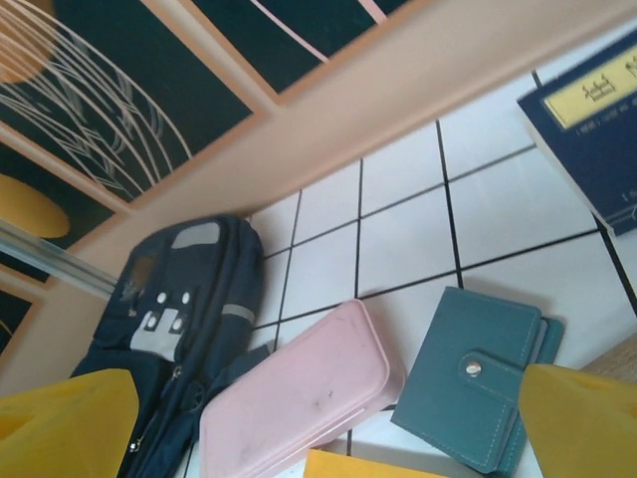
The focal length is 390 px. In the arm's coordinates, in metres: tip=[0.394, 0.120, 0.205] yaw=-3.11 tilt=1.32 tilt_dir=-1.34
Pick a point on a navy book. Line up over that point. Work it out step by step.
Navy book: at (582, 114)
Spot straight below the gripper: below the image
Offset right in the image ~ 0.123 m
Offset up in the image ~ 0.224 m
Image right, in the arm's axes = (cos(yaw), sin(yaw)) = (cos(-3.11), sin(-3.11)) = (-1.000, -0.032)
Image up, in the arm's axes = (-sin(yaw), cos(yaw)) = (0.032, -1.000)
Move = offset right * image right + offset up * image up = 0.123 * (-1.000, -0.032) + 0.224 * (0.032, -1.000) = (-0.116, -0.228) m
Target = tip + move = (0.394, 0.120) + (-0.116, -0.228) = (0.278, -0.108) m
Length of the move = sqrt((-0.116)**2 + (-0.228)**2) = 0.256 m
Lined up already (within 0.02 m)? 0.256 >= 0.02, so no
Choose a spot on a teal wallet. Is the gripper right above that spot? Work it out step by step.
Teal wallet: at (459, 398)
Spot straight below the gripper: below the image
Offset right in the image ~ -0.028 m
Offset up in the image ~ 0.063 m
Image right, in the arm's axes = (cos(yaw), sin(yaw)) = (cos(-3.11), sin(-3.11)) = (-1.000, -0.032)
Image up, in the arm's axes = (-sin(yaw), cos(yaw)) = (0.032, -1.000)
Move = offset right * image right + offset up * image up = -0.028 * (-1.000, -0.032) + 0.063 * (0.032, -1.000) = (0.030, -0.062) m
Target = tip + move = (0.394, 0.120) + (0.030, -0.062) = (0.424, 0.058) m
Length of the move = sqrt(0.030**2 + (-0.062)**2) = 0.069 m
Lined up (within 0.02 m)? 0.069 >= 0.02, so no
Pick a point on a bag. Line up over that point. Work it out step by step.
Bag: at (175, 324)
Spot straight below the gripper: below the image
Offset right in the image ~ -0.330 m
Offset up in the image ~ 0.228 m
Image right, in the arm's axes = (cos(yaw), sin(yaw)) = (cos(-3.11), sin(-3.11)) = (-1.000, -0.032)
Image up, in the arm's axes = (-sin(yaw), cos(yaw)) = (0.032, -1.000)
Move = offset right * image right + offset up * image up = -0.330 * (-1.000, -0.032) + 0.228 * (0.032, -1.000) = (0.337, -0.217) m
Target = tip + move = (0.394, 0.120) + (0.337, -0.217) = (0.731, -0.097) m
Length of the move = sqrt(0.337**2 + (-0.217)**2) = 0.401 m
Lined up already (within 0.02 m)? 0.401 >= 0.02, so no
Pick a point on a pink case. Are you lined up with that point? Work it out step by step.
Pink case: at (334, 375)
Spot straight below the gripper: below the image
Offset right in the image ~ -0.113 m
Offset up in the image ~ 0.101 m
Image right, in the arm's axes = (cos(yaw), sin(yaw)) = (cos(-3.11), sin(-3.11)) = (-1.000, -0.032)
Image up, in the arm's axes = (-sin(yaw), cos(yaw)) = (0.032, -1.000)
Move = offset right * image right + offset up * image up = -0.113 * (-1.000, -0.032) + 0.101 * (0.032, -1.000) = (0.116, -0.097) m
Target = tip + move = (0.394, 0.120) + (0.116, -0.097) = (0.510, 0.023) m
Length of the move = sqrt(0.116**2 + (-0.097)**2) = 0.151 m
Lined up (within 0.02 m)? 0.151 >= 0.02, so no
